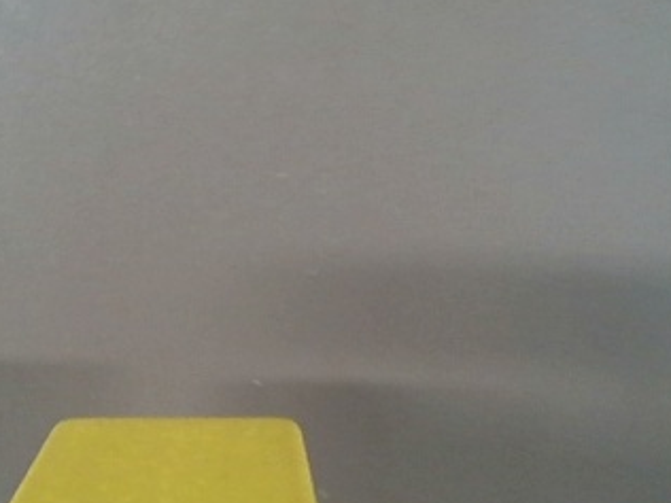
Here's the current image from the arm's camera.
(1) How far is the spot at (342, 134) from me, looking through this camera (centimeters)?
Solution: 25.7
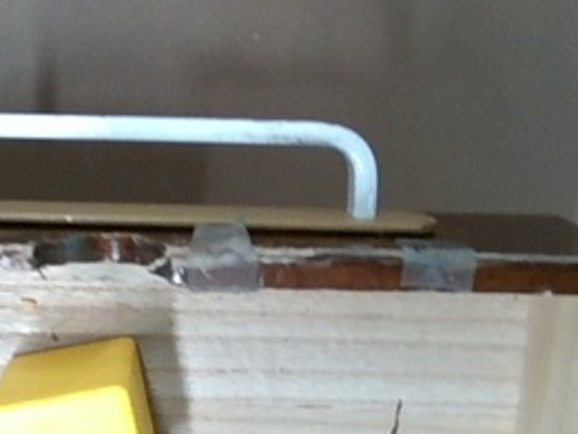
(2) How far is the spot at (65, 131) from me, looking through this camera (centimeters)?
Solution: 26.8
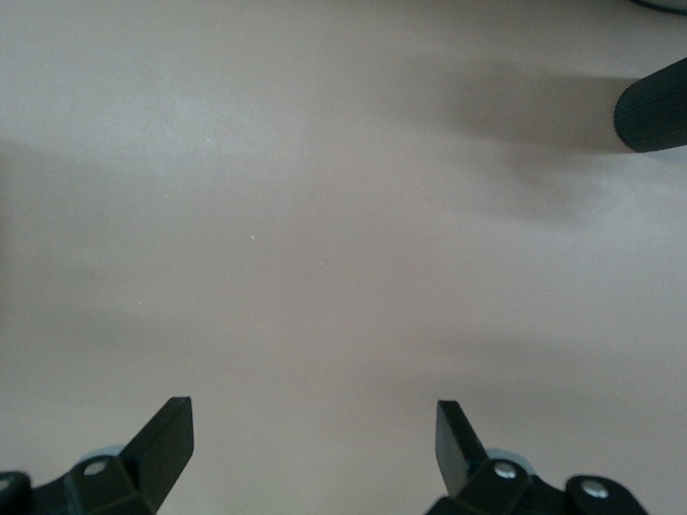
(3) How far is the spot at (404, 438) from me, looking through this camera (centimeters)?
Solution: 60.3
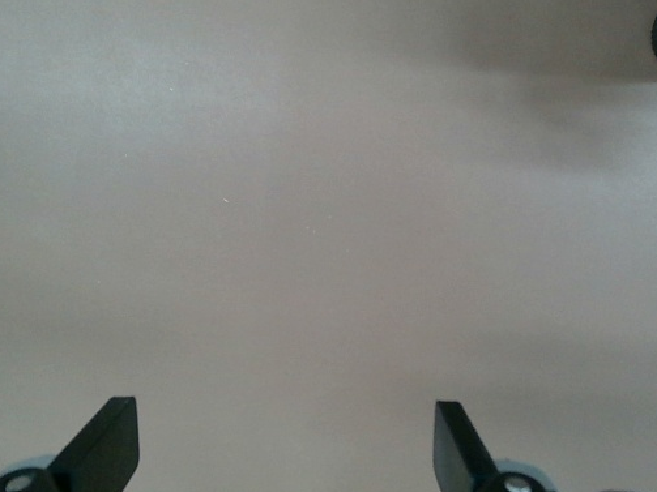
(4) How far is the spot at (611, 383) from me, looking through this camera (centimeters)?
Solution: 59.8
